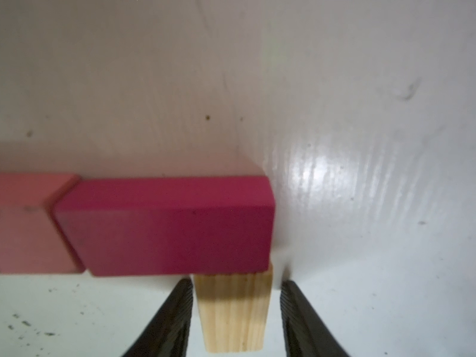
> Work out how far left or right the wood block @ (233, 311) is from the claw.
Close to 0.2 centimetres left.
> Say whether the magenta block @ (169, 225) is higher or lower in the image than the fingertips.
In the image, the magenta block @ (169, 225) appears higher than the fingertips.
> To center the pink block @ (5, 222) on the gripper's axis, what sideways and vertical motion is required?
Approximately 6.2 centimetres left and 5.4 centimetres up.
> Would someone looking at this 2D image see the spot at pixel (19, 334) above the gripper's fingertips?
No.
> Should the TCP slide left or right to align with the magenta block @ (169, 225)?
I'm going with left.
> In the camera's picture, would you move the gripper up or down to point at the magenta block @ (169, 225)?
I'd say up.
